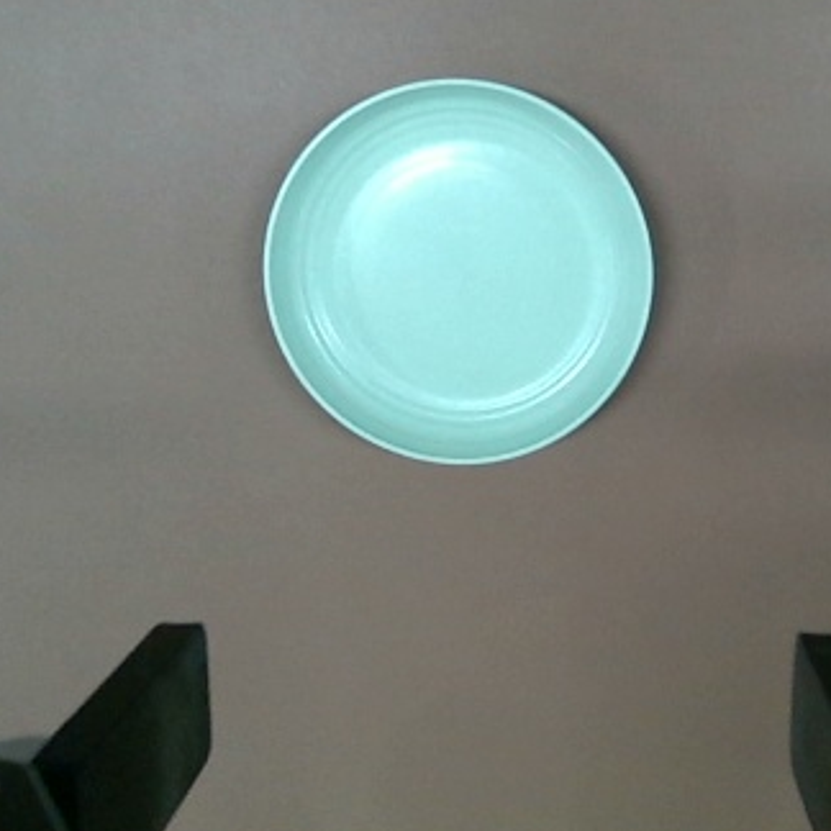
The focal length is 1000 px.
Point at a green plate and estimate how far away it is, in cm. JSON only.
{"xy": [457, 237], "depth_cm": 52.6}
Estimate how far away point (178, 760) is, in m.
0.14
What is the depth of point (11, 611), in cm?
57.1
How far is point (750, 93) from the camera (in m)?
0.52
